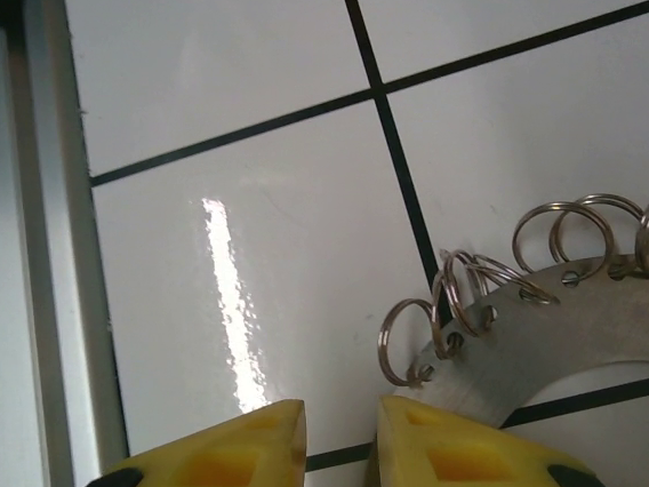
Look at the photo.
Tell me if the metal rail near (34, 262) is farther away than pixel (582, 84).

yes

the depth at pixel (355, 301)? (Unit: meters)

0.127 m

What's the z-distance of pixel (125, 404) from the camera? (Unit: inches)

5.3 in

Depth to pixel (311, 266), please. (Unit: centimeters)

13.1 cm

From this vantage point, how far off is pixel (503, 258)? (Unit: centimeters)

12.2 cm

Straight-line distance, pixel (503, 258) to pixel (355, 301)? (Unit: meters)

0.042 m

